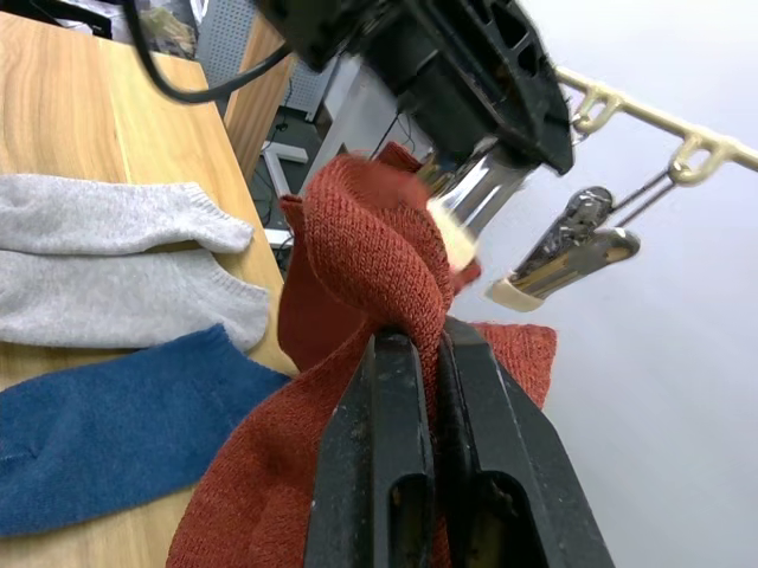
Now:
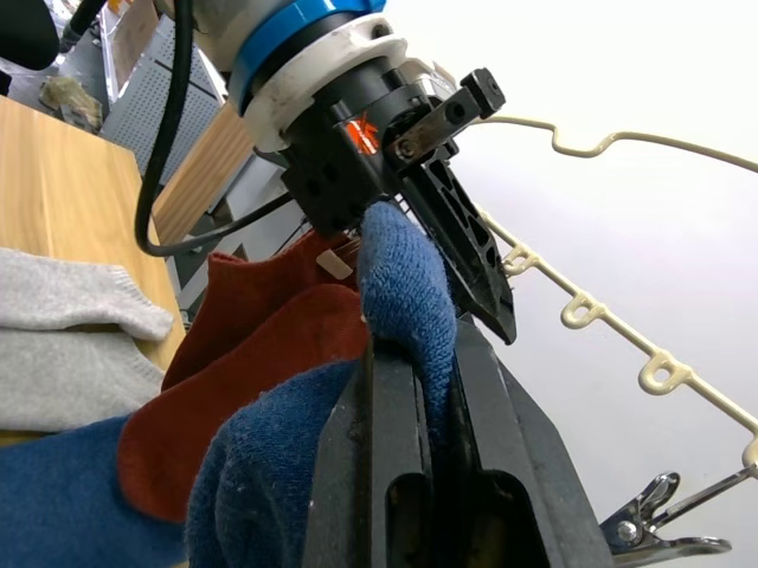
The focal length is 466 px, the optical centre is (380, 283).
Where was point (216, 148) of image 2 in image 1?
[269, 38]
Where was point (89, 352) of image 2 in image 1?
[171, 270]
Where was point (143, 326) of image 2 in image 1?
[217, 239]
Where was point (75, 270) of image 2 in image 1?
[151, 193]
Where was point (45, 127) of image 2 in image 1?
[111, 54]
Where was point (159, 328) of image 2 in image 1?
[236, 240]
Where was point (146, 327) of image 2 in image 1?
[220, 240]
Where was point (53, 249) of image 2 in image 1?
[130, 175]
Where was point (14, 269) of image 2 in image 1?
[95, 199]
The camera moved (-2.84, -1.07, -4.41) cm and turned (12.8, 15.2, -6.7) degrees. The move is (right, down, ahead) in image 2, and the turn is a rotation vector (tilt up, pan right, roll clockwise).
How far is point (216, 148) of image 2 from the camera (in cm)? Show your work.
Same point in image 1: (269, 38)
Lens distortion: small
With the camera's turn undone = (269, 38) rotated by (-12.8, -15.2, 6.7) degrees = (169, 125)
Shift in x = 169 - 216 = -47 px
Pixels from centre = 169 - 380 = -211 px
Depth = (focal length * move right - pixels from centre * move ahead) / shift = (466 * (-2.84) - (-211) * (-4.41)) / (-47) = (-1323.44 - 930.51) / (-47) = -2253.95 / (-47) = 48.0 cm
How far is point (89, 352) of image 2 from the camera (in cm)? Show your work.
Same point in image 1: (171, 270)
Lens distortion: small
With the camera's turn undone = (171, 270) rotated by (-12.8, -15.2, 6.7) degrees = (-10, 345)
Shift in x = -10 - 89 = -99 px
Pixels from centre = -10 - 380 = -390 px
Depth = (focal length * move right - pixels from centre * move ahead) / shift = (466 * (-2.84) - (-390) * (-4.41)) / (-99) = (-1323.44 - 1719.9) / (-99) = -3043.34 / (-99) = 30.7 cm
